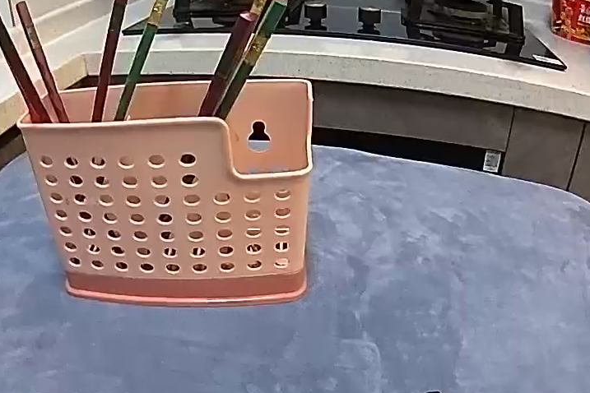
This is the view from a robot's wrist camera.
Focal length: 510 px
Okay, the stove near (460, 24) versus the dark brown chopstick near (20, 76): which one's closer to the camera?
the dark brown chopstick

Hey, how wide's the basket? Roughly is fine. Say it as you would aloud.
one hundred seventy-nine millimetres

